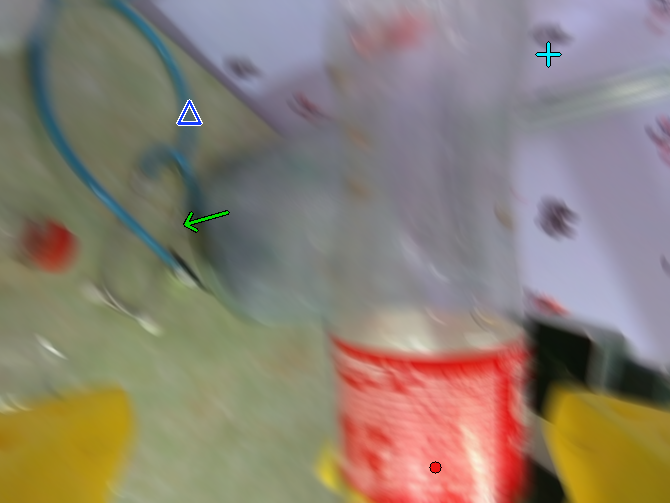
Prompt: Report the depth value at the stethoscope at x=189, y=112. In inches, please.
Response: Roughly 18.2 in.

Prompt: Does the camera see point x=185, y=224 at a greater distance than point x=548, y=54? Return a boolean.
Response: False

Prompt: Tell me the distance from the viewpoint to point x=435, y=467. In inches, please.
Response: Roughly 4.3 in.

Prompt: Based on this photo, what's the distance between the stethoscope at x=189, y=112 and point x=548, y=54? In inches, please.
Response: Roughly 19.5 in.

